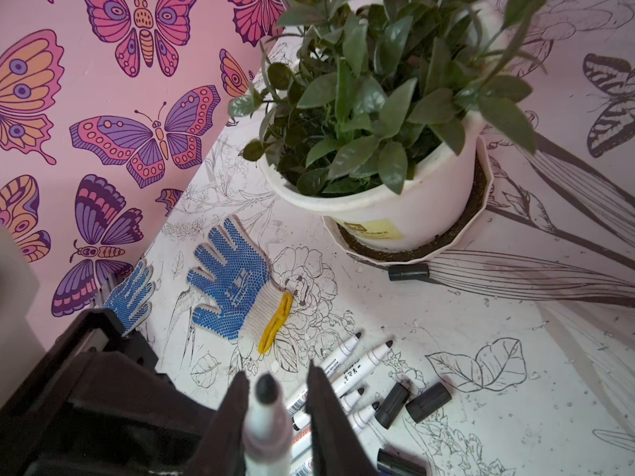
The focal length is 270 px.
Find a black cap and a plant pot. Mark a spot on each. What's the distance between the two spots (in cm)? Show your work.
Black cap: at (434, 397), depth ≈ 21.0 cm
Plant pot: at (395, 222), depth ≈ 20.5 cm
Gap across the image ≈ 13.3 cm
Depth gap = 21.0 - 20.5 = 0.5 cm
Straight-line distance = √(gap across the image² + depth gap²) = √(13.3² + 0.5²) = 13.3 cm
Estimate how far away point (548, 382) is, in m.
0.19
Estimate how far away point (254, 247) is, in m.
0.39
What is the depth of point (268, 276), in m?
0.35
